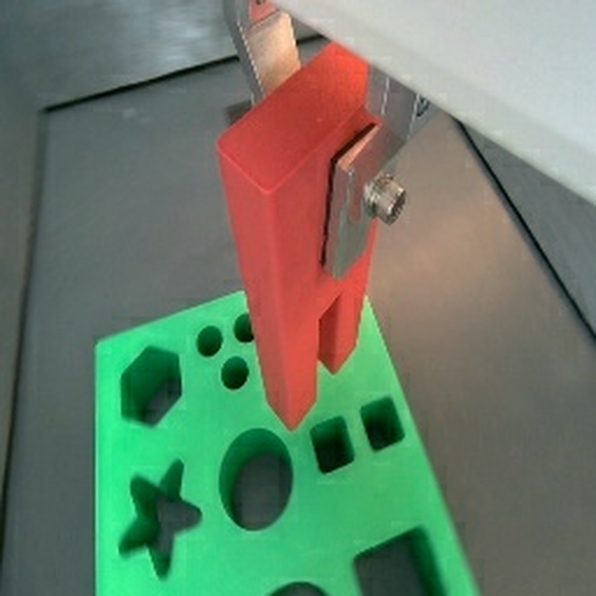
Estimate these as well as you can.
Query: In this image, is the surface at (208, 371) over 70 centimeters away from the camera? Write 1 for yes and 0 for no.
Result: 0
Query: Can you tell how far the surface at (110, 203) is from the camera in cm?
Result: 43.5 centimeters
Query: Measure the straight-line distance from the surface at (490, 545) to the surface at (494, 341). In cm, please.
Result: 13.7 centimeters
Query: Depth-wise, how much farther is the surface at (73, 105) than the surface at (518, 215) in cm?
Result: 11.5 centimeters
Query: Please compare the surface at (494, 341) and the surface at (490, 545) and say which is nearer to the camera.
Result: the surface at (490, 545)
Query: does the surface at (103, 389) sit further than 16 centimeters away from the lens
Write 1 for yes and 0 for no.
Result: 1
